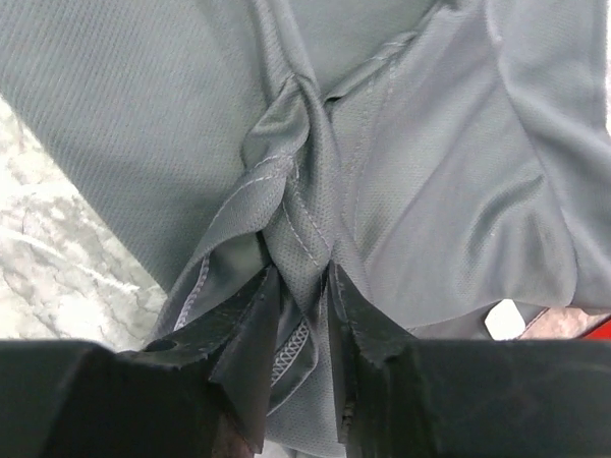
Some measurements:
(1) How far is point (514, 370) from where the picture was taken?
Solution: 3.2 centimeters.
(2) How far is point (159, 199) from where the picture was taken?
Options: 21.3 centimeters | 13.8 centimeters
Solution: 13.8 centimeters
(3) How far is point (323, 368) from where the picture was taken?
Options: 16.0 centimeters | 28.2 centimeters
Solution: 16.0 centimeters
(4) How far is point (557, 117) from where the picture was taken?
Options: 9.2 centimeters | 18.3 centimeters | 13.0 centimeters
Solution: 18.3 centimeters
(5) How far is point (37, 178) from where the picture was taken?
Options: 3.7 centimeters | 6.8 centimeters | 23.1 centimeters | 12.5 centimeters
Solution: 12.5 centimeters
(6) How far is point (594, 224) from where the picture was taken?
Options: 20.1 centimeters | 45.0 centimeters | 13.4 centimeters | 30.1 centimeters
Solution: 20.1 centimeters
